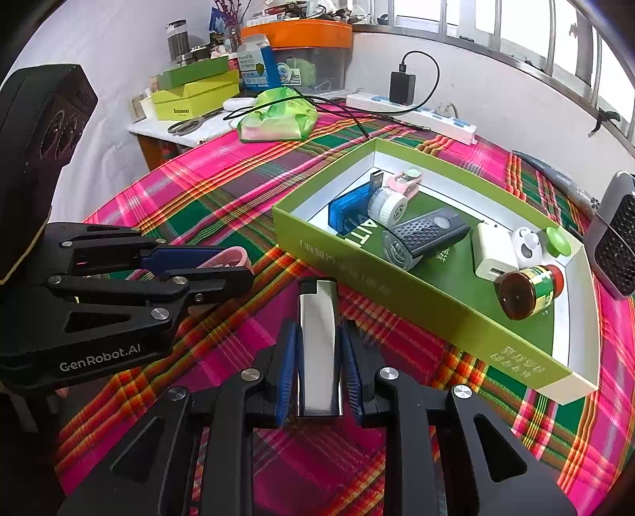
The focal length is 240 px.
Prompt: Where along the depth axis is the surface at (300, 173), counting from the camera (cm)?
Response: 23.3 cm

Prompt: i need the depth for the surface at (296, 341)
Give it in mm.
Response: 110 mm

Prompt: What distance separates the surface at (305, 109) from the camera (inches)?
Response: 12.3 in

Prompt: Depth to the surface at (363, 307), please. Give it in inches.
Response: 5.4 in

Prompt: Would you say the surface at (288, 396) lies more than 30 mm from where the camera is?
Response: yes

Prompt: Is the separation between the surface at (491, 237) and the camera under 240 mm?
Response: yes

